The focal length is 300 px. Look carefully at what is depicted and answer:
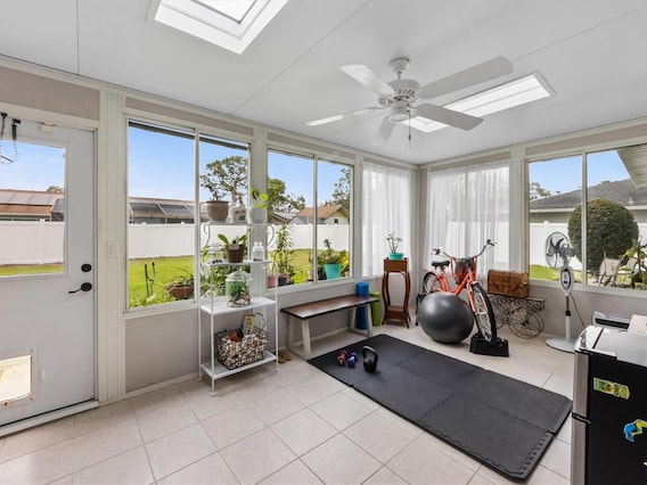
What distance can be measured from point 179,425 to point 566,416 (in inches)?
111

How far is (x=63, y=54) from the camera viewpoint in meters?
1.91

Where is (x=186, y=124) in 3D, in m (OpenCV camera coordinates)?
(-1.27, -1.09, 2.74)

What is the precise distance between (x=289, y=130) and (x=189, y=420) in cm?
296

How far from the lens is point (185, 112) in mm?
2739

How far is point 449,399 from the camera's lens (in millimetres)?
2531

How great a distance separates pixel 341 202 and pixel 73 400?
11.3 feet

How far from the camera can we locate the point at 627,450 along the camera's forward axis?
46.2 inches

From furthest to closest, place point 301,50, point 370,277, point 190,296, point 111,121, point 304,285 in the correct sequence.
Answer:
1. point 370,277
2. point 304,285
3. point 190,296
4. point 111,121
5. point 301,50

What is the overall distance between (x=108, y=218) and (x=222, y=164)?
3.77 ft

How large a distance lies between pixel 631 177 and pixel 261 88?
4.07m

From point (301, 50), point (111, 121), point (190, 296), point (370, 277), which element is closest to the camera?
point (301, 50)

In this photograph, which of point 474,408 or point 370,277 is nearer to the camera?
point 474,408

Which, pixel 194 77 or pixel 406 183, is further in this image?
pixel 406 183

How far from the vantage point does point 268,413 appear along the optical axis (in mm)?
2271

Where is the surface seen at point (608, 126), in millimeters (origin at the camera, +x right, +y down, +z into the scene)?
(3127, -1274, 3510)

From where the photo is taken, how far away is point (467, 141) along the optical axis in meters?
3.99

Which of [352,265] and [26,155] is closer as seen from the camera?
[26,155]

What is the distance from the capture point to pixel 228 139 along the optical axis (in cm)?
306

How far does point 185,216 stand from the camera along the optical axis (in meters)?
2.80

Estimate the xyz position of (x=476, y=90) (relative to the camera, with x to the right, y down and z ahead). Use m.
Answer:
(1.26, -1.26, 2.59)

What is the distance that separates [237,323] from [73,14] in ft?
8.64

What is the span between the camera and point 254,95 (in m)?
2.57
